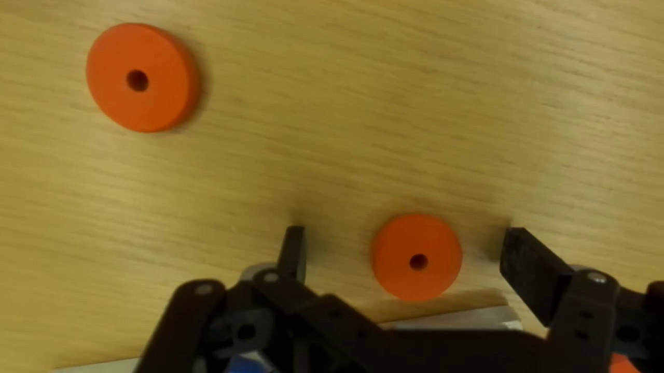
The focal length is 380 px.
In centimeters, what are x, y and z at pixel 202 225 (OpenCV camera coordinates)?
(-5.5, 1.6, 15.8)

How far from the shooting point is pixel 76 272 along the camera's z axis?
6.45 inches

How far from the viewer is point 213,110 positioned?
0.144m

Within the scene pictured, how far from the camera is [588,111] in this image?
14.5 cm

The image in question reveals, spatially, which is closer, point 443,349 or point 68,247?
point 443,349

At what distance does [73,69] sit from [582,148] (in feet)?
0.639

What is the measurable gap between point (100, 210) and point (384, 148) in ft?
0.386

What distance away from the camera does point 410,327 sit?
172 mm

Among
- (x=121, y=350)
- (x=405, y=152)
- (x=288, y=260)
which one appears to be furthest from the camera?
(x=121, y=350)

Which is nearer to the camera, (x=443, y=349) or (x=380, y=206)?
(x=443, y=349)

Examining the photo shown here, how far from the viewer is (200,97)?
143mm

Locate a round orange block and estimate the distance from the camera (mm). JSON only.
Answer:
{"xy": [400, 258], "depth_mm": 154}

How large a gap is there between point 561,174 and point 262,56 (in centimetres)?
12.5

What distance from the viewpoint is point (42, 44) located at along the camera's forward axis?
137 mm

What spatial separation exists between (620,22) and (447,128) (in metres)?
0.070

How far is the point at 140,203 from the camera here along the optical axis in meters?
0.155

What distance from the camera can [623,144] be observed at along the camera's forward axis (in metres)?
0.149

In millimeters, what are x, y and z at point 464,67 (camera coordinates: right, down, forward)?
(48, -44, 140)
